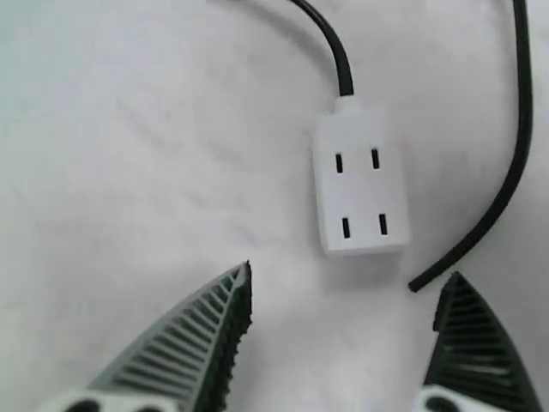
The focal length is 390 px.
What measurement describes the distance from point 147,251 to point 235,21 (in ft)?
0.36

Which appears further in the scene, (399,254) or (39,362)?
(39,362)

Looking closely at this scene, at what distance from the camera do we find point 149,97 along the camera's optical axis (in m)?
0.18

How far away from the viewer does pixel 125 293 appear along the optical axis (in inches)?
6.78

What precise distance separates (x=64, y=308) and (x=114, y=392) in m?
0.12

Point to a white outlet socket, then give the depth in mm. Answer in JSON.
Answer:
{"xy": [356, 193], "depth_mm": 146}

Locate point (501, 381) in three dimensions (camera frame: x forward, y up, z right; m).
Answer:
(0.082, -0.037, 0.048)

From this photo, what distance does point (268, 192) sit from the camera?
0.16 m

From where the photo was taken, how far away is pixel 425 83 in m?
0.15

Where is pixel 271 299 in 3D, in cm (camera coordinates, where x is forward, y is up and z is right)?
(15.9, -3.8, -0.1)

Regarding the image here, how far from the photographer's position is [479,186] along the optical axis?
0.475 feet

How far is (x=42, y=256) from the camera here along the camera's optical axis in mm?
183

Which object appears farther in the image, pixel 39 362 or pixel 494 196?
pixel 39 362

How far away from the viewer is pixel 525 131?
0.14m

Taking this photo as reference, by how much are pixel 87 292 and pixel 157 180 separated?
0.196 ft

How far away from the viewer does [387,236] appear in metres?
0.14

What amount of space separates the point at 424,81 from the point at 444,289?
8.3 cm
